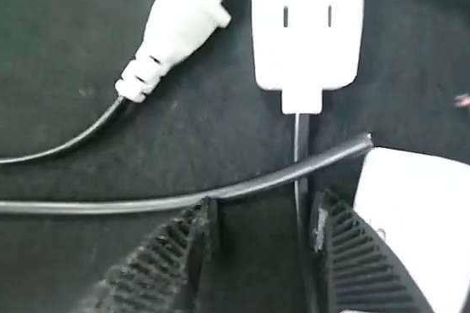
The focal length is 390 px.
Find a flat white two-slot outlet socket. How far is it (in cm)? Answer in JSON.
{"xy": [307, 25], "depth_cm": 10.5}
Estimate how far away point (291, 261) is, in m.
0.125
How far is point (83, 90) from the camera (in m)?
0.124
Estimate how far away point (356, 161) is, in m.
0.124
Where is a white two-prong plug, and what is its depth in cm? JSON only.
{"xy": [184, 19], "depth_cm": 10.9}
